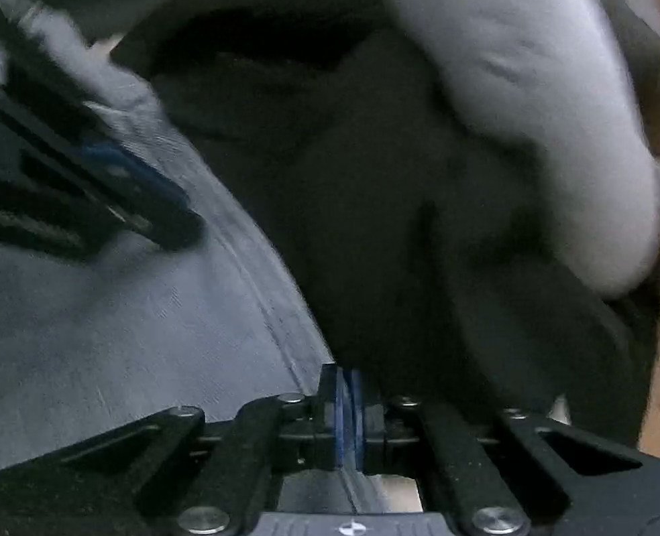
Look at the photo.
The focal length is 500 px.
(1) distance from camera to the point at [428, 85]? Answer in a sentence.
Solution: The camera is 18.6 cm from the point at [428, 85].
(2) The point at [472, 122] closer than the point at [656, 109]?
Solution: yes
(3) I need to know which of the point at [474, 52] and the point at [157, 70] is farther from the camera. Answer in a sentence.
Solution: I'd go with the point at [157, 70].
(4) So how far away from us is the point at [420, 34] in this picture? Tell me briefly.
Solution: Maybe 18.6 cm.
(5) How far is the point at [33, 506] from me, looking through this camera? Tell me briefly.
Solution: Looks like 5.4 cm.
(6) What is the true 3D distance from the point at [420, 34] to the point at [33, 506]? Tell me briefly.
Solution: Just about 20.0 cm.
